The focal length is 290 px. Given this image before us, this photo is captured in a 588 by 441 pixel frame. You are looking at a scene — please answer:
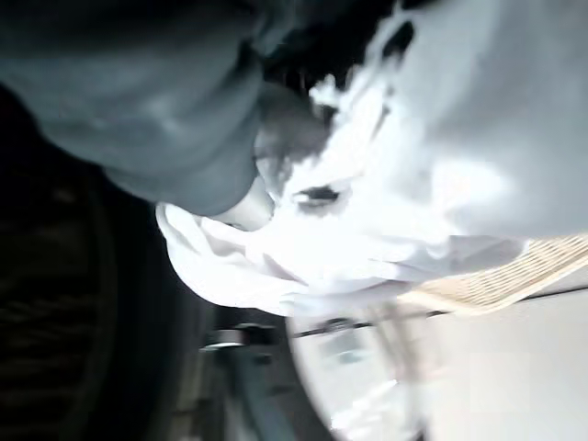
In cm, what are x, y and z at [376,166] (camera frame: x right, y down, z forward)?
(2.9, -2.1, 8.8)

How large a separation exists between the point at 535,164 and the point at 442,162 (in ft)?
0.07

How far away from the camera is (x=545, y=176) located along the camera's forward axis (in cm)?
7.1

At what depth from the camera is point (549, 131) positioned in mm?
66

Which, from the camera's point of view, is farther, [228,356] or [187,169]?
[228,356]

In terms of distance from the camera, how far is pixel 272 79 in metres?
0.11

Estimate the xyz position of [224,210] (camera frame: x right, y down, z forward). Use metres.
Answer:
(-0.016, -0.007, 0.086)

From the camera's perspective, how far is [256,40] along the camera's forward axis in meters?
0.06

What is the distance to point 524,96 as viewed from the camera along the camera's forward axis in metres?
0.07

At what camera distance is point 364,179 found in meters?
0.09

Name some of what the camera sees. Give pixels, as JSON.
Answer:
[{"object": "cloth", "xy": [433, 185]}]

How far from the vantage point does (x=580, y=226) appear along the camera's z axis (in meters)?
0.07

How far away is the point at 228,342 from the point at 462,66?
0.565 ft

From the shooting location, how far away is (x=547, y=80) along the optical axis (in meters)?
0.06

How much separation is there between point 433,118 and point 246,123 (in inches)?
1.94

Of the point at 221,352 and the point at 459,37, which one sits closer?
the point at 459,37

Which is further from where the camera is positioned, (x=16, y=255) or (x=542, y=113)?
(x=16, y=255)
